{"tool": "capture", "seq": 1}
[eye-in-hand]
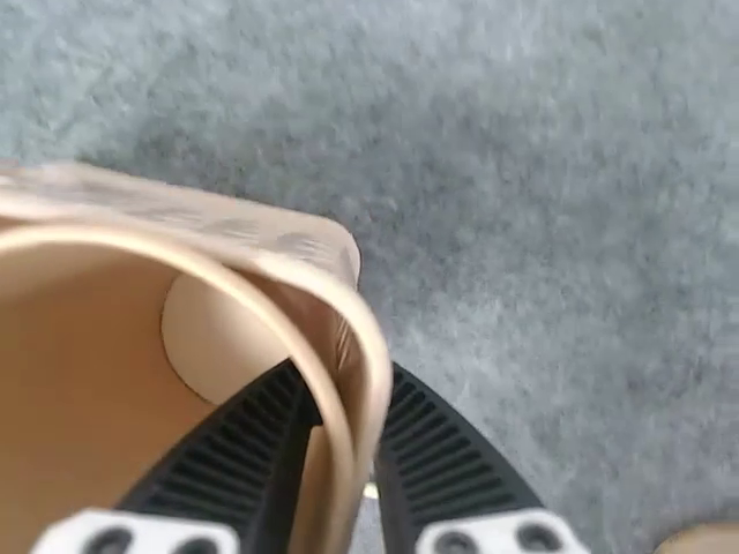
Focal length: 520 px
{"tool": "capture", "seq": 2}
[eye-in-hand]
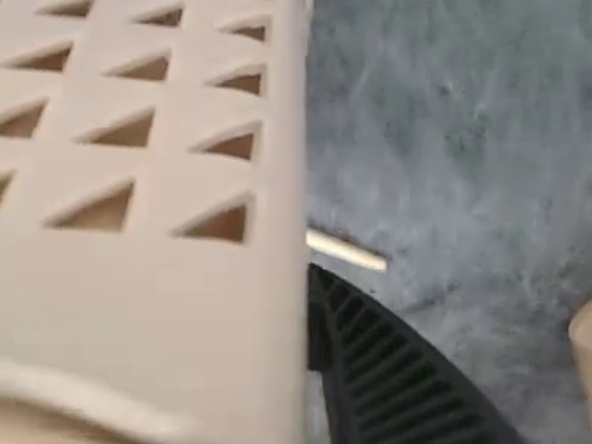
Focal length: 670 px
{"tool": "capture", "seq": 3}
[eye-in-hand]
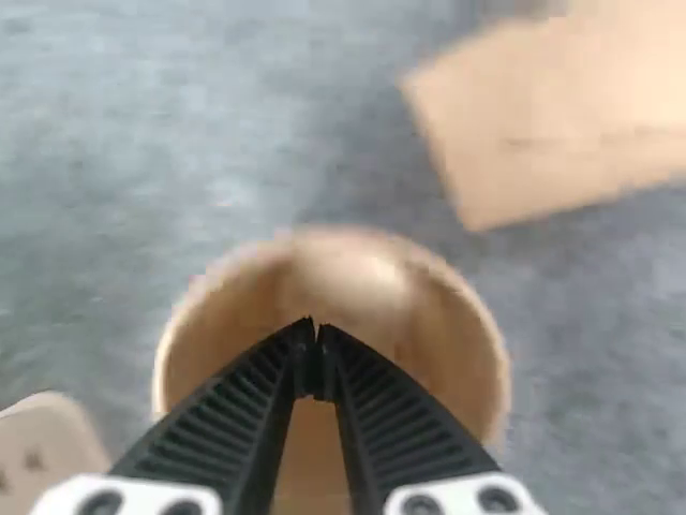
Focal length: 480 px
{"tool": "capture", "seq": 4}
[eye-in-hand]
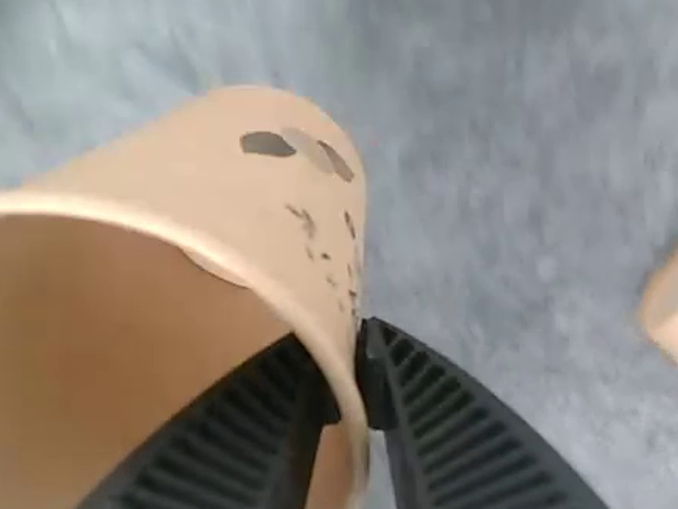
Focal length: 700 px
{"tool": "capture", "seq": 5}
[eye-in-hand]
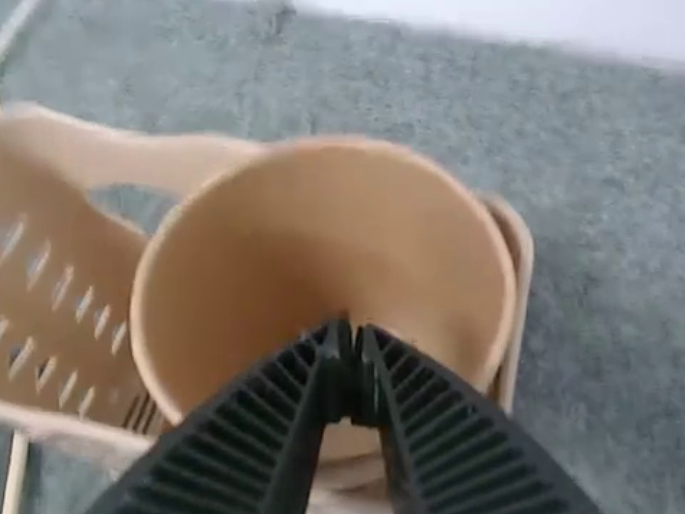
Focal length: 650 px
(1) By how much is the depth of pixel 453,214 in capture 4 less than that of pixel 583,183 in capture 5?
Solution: 5.4 cm
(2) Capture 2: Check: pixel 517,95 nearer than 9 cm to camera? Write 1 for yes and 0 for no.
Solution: 0
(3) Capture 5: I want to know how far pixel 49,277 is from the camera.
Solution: 21.8 cm
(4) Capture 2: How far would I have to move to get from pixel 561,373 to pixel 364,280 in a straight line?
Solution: 8.7 cm
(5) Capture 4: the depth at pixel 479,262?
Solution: 29.0 cm
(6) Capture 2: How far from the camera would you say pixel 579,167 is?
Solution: 23.4 cm
